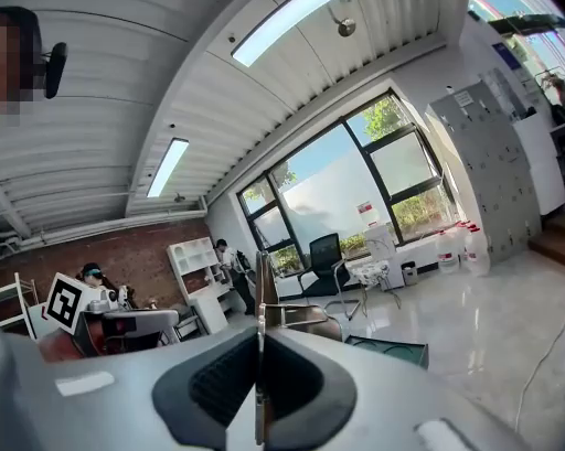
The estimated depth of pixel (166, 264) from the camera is 108.7 in.
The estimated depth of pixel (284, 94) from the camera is 76.7 in.
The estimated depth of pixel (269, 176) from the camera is 126.0 in.
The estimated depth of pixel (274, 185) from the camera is 125.7 in.
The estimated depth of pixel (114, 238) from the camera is 83.3 in.
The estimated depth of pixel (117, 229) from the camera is 83.5 in.
